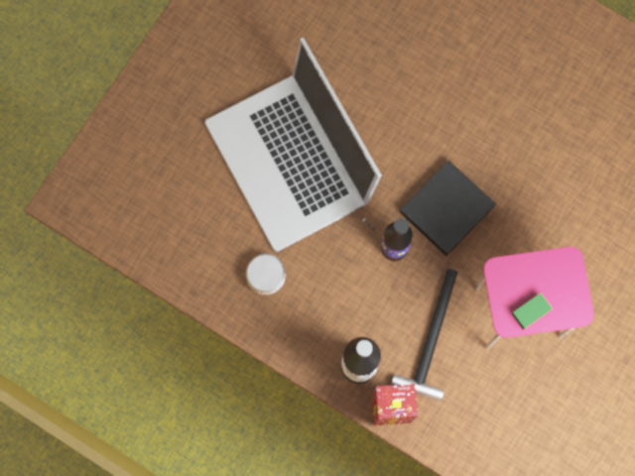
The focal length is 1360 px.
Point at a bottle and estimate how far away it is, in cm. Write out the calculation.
Position in the image: (396, 240)
Opposite edges: (384, 235), (409, 244)
Span in pixels = sqrt((409 - 384)**2 + (244 - 235)**2) = 27 px
Physical span ~ 5.6 cm
Depth = focal length * physical span / span in pixels = 1360 * 5.6 / 27 = 282.1 cm
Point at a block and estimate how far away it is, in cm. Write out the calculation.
Position in the image: (532, 311)
Opposite edges: (517, 321), (547, 300)
Span in pixels = sqrt((547 - 517)**2 + (321 - 300)**2) = 37 px
Physical span ~ 7.3 cm
Depth = focal length * physical span / span in pixels = 1360 * 7.3 / 37 = 268.3 cm
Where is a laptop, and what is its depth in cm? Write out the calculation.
Position in the image: (296, 154)
Opposite edges: (259, 92), (333, 222)
Span in pixels = sqrt((333 - 259)**2 + (222 - 92)**2) = 150 px
Physical span ~ 33.8 cm
Depth = focal length * physical span / span in pixels = 1360 * 33.8 / 150 = 306.5 cm
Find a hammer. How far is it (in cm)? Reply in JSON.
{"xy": [431, 342], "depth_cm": 291.2}
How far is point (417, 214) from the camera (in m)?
2.966
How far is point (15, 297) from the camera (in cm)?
374.0
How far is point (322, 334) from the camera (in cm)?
294.0
